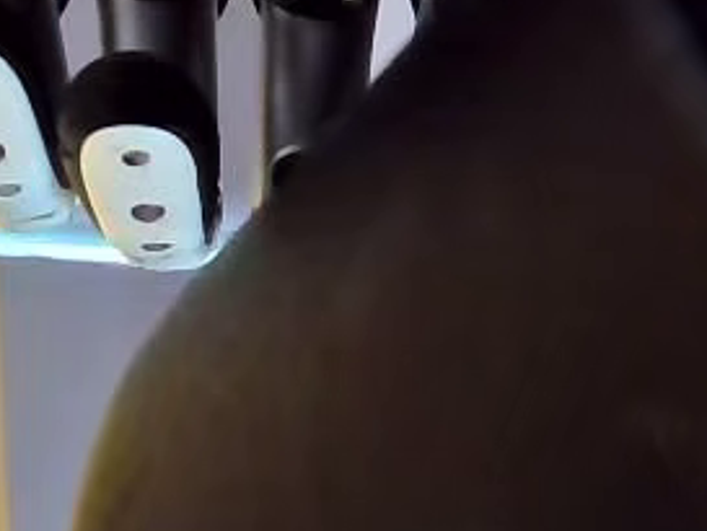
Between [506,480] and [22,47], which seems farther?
[22,47]

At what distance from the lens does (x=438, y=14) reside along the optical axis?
0.269 ft

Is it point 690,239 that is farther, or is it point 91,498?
point 91,498

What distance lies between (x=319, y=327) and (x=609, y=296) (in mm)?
29

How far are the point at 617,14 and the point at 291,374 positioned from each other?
0.045 m

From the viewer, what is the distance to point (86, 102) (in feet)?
0.372

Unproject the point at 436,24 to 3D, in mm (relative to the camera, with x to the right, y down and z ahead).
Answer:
(9, -25, 84)

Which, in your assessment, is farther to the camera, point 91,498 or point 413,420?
point 91,498

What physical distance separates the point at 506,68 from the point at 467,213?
0.048 feet

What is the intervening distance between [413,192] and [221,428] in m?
0.032

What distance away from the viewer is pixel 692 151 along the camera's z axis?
69 mm

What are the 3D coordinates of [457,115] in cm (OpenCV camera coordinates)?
(1.0, -1.5, 7.9)

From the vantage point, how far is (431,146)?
8.0 centimetres

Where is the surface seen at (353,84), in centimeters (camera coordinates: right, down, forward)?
(0.0, -2.7, 11.7)

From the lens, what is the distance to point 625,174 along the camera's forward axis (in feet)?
0.228

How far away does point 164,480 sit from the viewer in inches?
3.43

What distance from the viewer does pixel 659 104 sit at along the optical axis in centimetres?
7.0

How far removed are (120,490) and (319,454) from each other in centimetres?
3.2

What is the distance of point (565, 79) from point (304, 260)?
0.032m

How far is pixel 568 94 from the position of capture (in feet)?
0.237

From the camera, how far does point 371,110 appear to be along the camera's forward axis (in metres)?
0.090
